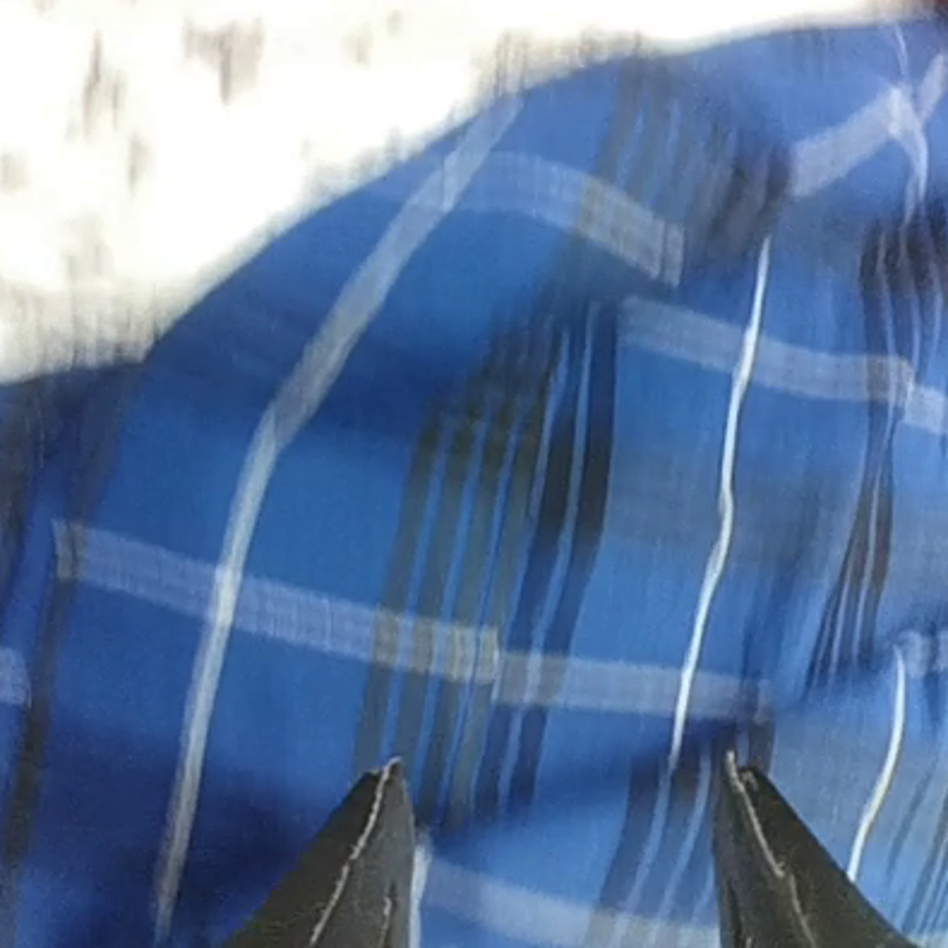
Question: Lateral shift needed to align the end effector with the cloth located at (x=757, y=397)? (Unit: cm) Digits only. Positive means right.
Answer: 6.0

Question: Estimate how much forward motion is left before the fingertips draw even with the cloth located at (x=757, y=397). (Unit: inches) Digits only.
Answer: 6.1

